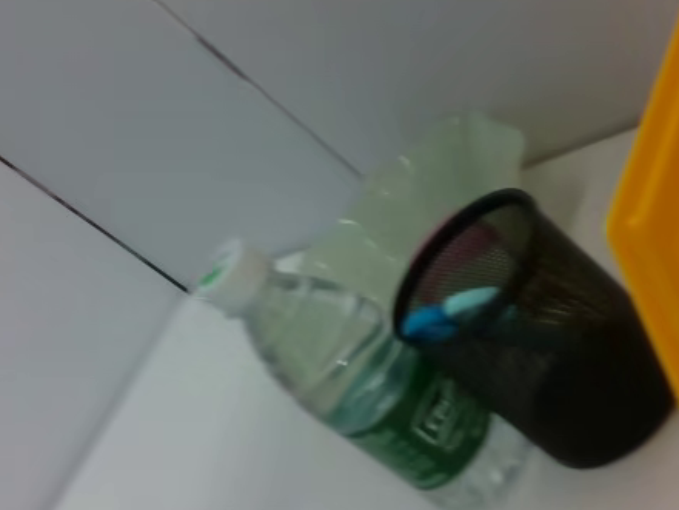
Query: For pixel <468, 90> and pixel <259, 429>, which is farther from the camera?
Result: Pixel <259, 429>, by depth.
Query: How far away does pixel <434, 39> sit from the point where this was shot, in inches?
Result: Maybe 22.7 inches.
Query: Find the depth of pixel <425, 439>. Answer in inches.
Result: About 16.7 inches.
